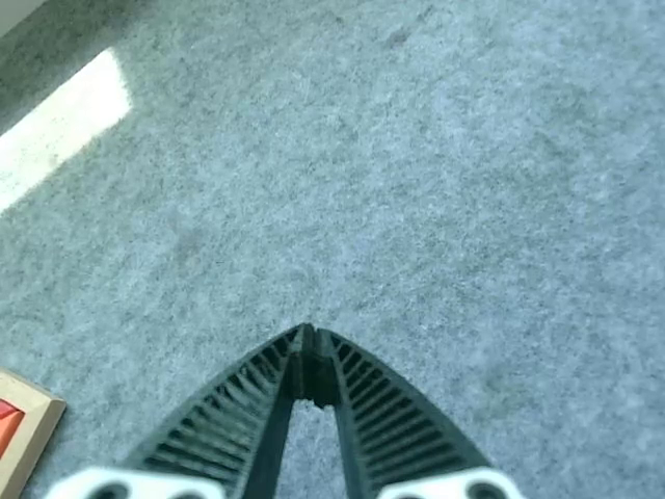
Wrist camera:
1. distance camera pixel (538, 292)
Reply in plain English.
The depth of pixel (538, 292) is 16.1 cm.
2. Identify whichever of pixel (176, 110) and pixel (611, 22) lies farther from the camera. Reply in plain English.
Comparing how far pixel (176, 110) and pixel (611, 22) are from the camera, the farther is pixel (176, 110).
3. Does the camera see pixel (504, 442) at a greater distance than pixel (253, 266)?
No.
